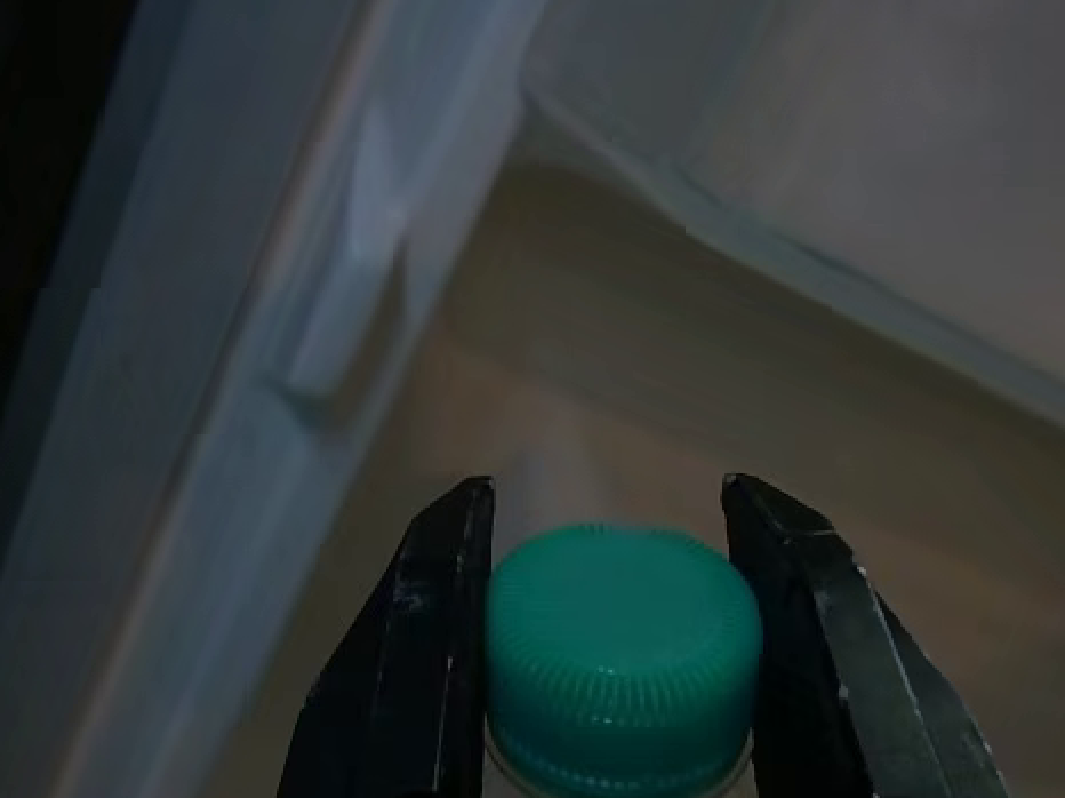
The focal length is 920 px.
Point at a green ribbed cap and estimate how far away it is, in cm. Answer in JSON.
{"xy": [622, 627], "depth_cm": 8.2}
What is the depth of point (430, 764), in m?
0.07
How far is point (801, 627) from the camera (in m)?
0.08
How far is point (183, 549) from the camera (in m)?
0.19
